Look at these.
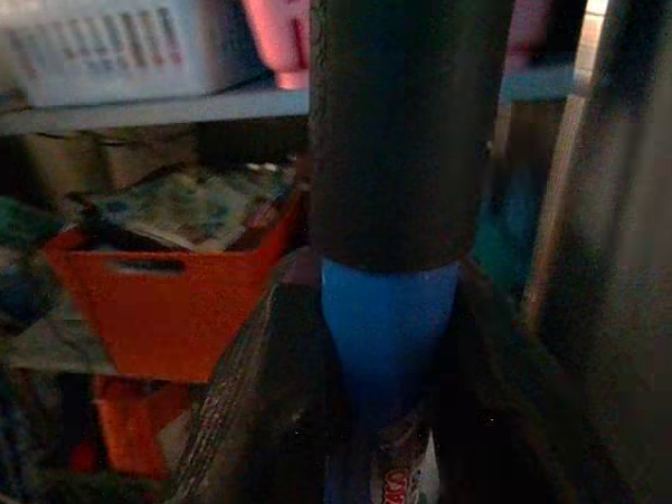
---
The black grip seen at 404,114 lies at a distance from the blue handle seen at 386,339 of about 3.1cm.
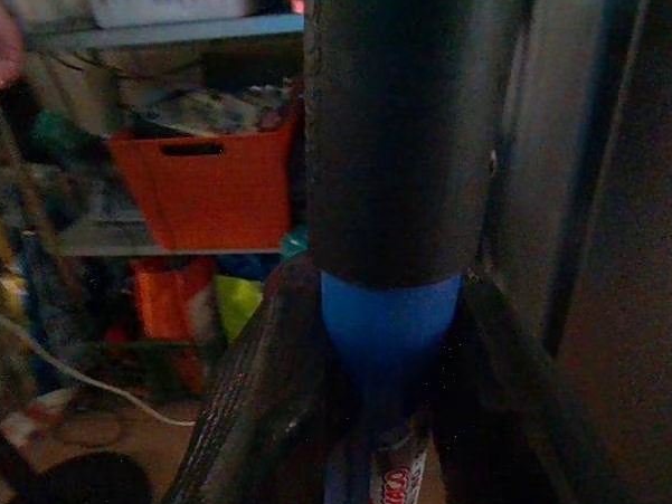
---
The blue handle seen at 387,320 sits 6.3cm from the camera.
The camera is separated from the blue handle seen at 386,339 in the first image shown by 6.5cm.
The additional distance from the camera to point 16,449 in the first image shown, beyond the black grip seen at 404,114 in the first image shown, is 77.5cm.
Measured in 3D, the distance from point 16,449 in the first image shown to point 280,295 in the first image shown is 101.9cm.
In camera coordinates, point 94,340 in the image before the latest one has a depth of 73.4cm.
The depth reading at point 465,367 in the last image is 6.5cm.
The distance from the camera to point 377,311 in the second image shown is 6.3cm.
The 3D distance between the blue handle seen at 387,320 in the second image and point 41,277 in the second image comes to 107.6cm.
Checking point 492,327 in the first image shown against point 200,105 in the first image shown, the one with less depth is point 492,327 in the first image shown.
